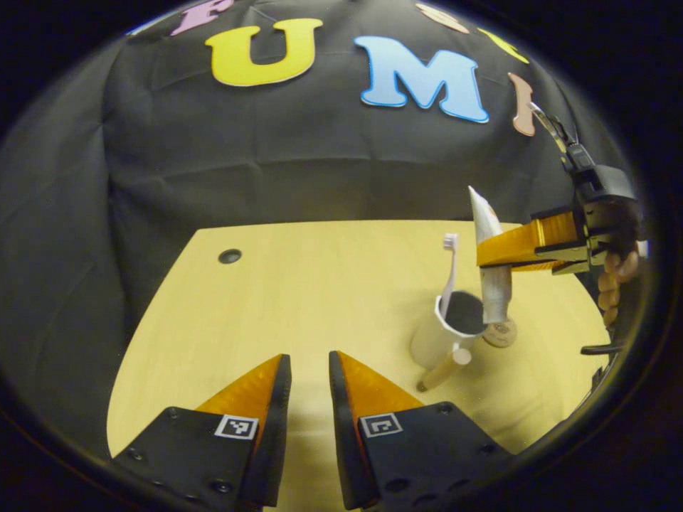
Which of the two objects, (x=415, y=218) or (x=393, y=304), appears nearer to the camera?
(x=393, y=304)

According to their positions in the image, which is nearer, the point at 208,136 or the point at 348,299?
the point at 348,299

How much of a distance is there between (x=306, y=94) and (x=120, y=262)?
3.157ft

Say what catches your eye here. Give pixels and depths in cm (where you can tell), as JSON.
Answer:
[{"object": "tube", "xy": [493, 281]}, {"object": "white cup", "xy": [436, 339], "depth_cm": 25.7}, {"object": "toothbrush", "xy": [452, 244], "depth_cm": 25.7}]

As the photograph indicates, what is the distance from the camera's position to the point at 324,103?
18.88 inches

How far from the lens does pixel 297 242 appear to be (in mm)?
555

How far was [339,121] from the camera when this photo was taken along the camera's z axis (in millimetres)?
518

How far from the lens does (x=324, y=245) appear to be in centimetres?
54.8

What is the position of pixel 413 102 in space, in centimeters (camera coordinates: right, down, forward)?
(23.4, -49.5, 49.1)

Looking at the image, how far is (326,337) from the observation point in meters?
0.335

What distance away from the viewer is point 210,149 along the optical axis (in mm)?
503

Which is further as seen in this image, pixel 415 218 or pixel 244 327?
pixel 415 218

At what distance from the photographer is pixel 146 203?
0.546 metres

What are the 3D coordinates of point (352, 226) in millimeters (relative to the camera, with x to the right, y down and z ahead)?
(32, -94, 635)

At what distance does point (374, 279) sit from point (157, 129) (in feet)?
2.566

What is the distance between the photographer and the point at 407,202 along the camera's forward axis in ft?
2.216

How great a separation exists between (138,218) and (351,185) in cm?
75.8

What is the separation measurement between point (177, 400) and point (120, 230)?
811 millimetres
